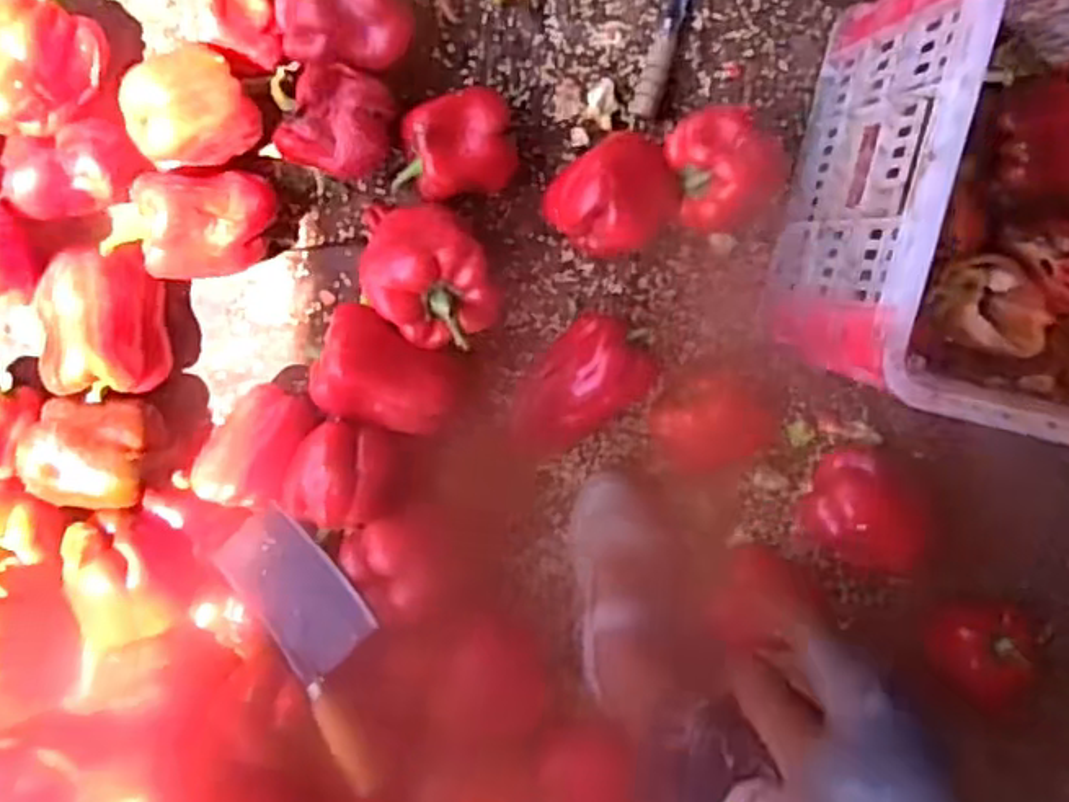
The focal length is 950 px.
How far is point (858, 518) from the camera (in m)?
0.878
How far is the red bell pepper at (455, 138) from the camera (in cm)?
86.9
